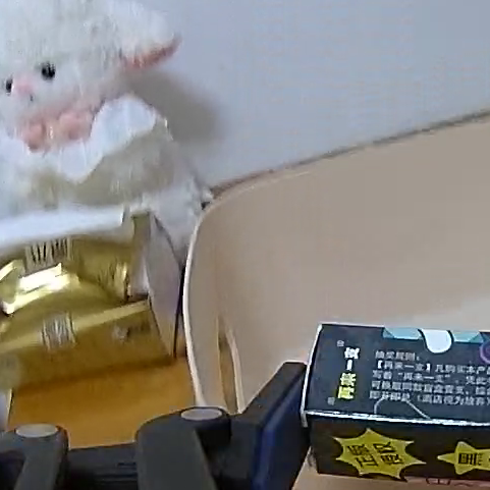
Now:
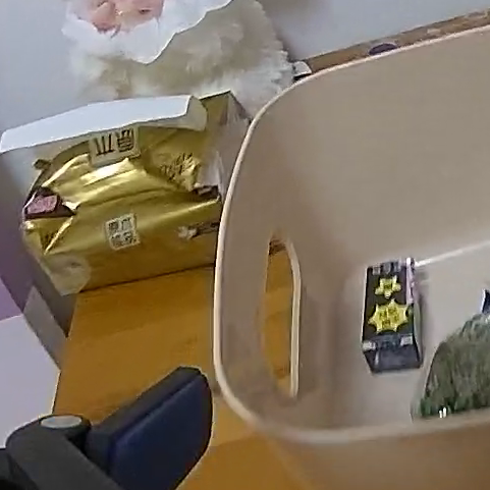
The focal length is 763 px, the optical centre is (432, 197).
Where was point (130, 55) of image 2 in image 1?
[61, 173]
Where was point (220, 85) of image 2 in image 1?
[141, 203]
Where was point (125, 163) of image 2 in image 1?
[59, 269]
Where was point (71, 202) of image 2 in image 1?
[8, 305]
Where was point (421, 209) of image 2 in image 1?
[335, 306]
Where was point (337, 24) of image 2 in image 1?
[241, 154]
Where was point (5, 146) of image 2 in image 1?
out of view
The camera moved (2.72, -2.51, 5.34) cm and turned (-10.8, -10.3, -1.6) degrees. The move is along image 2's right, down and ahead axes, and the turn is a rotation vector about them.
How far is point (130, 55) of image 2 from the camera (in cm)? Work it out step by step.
In image 1: (61, 173)
Lens distortion: too large to triangulate
Estimated depth ≈ 44.0 cm
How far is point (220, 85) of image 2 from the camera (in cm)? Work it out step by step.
In image 1: (141, 203)
Lens distortion: too large to triangulate
Estimated depth ≈ 47.1 cm
